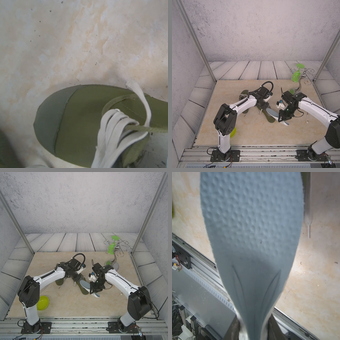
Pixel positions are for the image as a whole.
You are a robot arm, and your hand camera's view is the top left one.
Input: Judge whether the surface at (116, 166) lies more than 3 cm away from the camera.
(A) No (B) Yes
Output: (B) Yes
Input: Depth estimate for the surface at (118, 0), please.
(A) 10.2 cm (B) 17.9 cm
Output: (B) 17.9 cm
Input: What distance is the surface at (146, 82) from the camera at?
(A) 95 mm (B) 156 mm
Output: (B) 156 mm
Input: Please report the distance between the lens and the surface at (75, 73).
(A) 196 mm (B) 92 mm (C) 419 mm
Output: (A) 196 mm
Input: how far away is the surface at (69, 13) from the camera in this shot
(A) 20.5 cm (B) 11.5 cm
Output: (A) 20.5 cm
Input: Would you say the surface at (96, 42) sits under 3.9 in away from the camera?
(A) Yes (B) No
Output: (B) No
